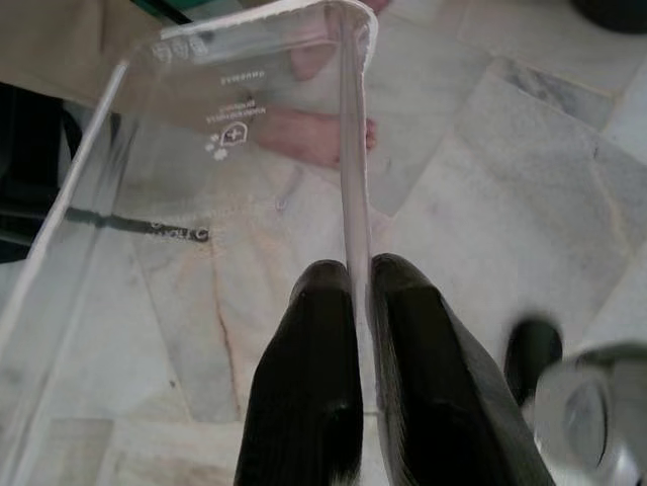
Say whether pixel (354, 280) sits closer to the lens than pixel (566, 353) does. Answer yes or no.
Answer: yes
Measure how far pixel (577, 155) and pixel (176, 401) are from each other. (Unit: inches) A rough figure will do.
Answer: 32 in
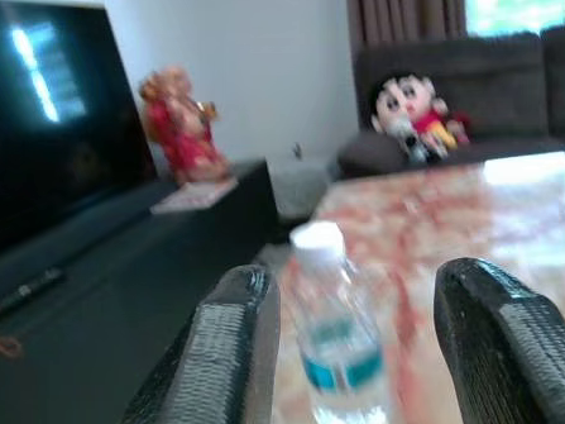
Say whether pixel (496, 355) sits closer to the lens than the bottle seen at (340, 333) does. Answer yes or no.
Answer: yes
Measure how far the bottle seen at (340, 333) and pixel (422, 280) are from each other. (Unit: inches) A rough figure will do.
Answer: 9 in
